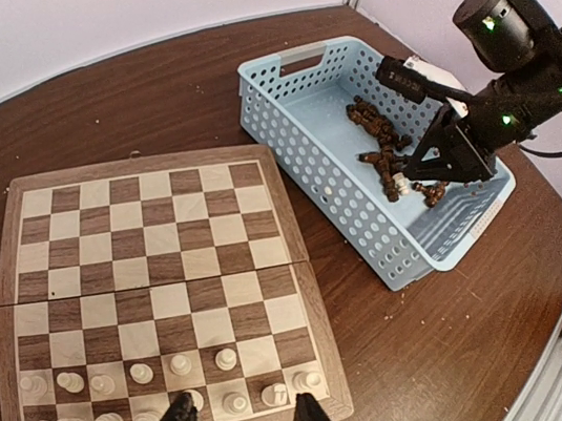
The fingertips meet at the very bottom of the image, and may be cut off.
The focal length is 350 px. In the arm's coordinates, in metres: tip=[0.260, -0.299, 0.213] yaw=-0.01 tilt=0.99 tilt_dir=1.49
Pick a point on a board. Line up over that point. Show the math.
Board: at (143, 259)
Spot straight below the gripper: (220, 419)
Gap right in the image ≈ -0.072 m
Gap up in the image ≈ 0.128 m
Image right, in the arm's axes = (cos(yaw), sin(yaw)) = (cos(-0.01), sin(-0.01)) = (1.000, -0.010)
Image up, in the arm's axes = (-sin(yaw), cos(yaw)) = (0.010, 1.000)
Move = gap right × image right + gap up × image up = -0.072 × (1.000, -0.010) + 0.128 × (0.010, 1.000) = (-0.071, 0.129) m
Target = tip + move = (0.260, -0.299) + (-0.071, 0.129) = (0.189, -0.170) m
Length of the move = √((-0.071)² + 0.129²) = 0.147 m
Already lined up (within 0.02 m)? 0.147 ≥ 0.02, so no
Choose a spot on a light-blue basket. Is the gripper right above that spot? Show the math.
Light-blue basket: at (393, 231)
Spot straight below the gripper: (220, 419)
Gap right in the image ≈ 0.141 m
Gap up in the image ≈ 0.145 m
Image right, in the arm's axes = (cos(yaw), sin(yaw)) = (cos(-0.01), sin(-0.01)) = (1.000, -0.010)
Image up, in the arm's axes = (-sin(yaw), cos(yaw)) = (0.010, 1.000)
Move = gap right × image right + gap up × image up = 0.141 × (1.000, -0.010) + 0.145 × (0.010, 1.000) = (0.142, 0.144) m
Target = tip + move = (0.260, -0.299) + (0.142, 0.144) = (0.402, -0.155) m
Length of the move = √(0.142² + 0.144²) = 0.202 m
Lined up (within 0.02 m)? 0.202 ≥ 0.02, so no
